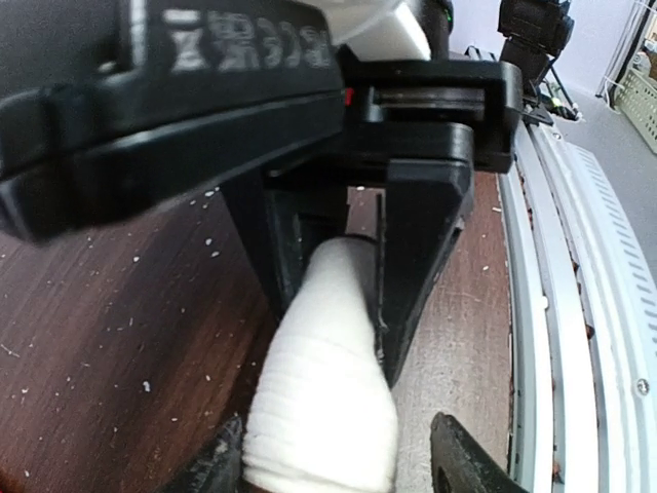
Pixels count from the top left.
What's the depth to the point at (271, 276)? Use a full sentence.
The image puts the point at (271, 276) at a depth of 11.1 centimetres.
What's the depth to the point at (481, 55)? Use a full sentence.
The image puts the point at (481, 55) at a depth of 50.9 centimetres.
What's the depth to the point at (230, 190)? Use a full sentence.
The image puts the point at (230, 190) at a depth of 10.4 centimetres.
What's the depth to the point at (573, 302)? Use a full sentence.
The image puts the point at (573, 302) at a depth of 17.0 centimetres.
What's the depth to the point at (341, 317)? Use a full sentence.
The image puts the point at (341, 317) at a depth of 9.9 centimetres.
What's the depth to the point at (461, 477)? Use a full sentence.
The image puts the point at (461, 477) at a depth of 6.3 centimetres.
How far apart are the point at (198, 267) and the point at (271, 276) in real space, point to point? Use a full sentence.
The actual distance between the point at (198, 267) and the point at (271, 276) is close to 7.2 centimetres.
